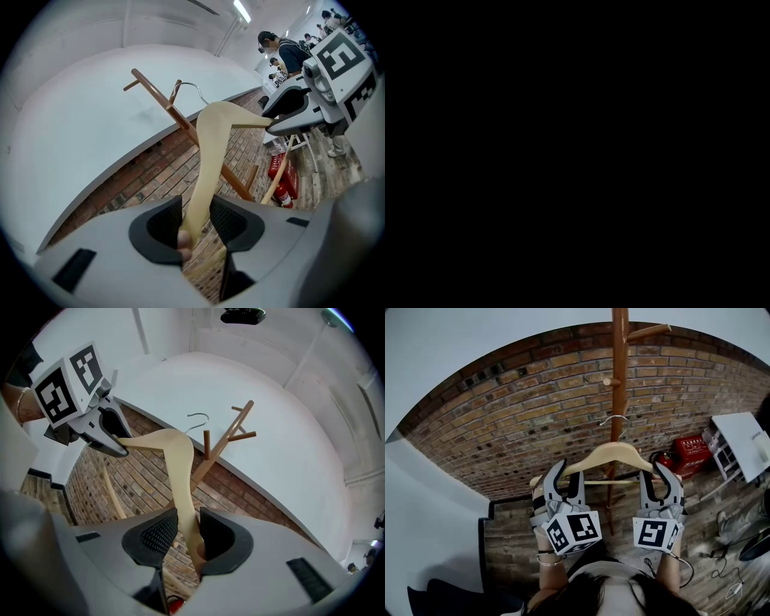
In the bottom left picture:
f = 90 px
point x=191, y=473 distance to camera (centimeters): 57.9
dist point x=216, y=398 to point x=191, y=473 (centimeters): 58.8
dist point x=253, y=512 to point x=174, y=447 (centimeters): 66.8
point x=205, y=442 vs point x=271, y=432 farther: point x=271, y=432
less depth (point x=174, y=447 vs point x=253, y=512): point x=174, y=447
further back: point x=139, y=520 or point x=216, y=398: point x=216, y=398
